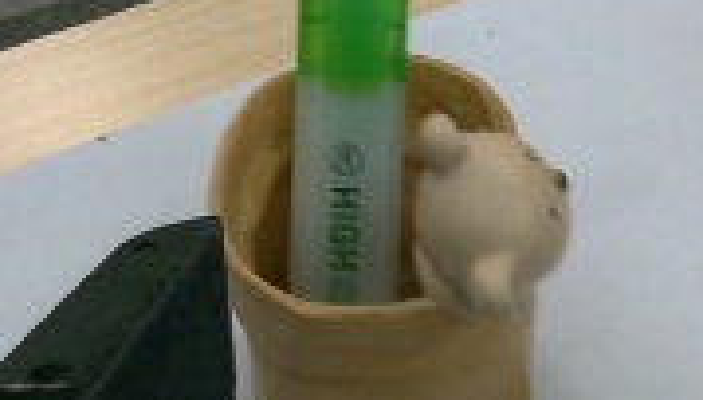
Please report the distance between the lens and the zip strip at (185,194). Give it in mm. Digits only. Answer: zip strip not visible
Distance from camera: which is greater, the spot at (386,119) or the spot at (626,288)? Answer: spot at (626,288)
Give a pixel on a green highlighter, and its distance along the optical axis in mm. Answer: (351,88), 186 mm
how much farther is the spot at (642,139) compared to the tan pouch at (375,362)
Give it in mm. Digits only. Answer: 129
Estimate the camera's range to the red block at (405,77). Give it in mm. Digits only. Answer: not in the image
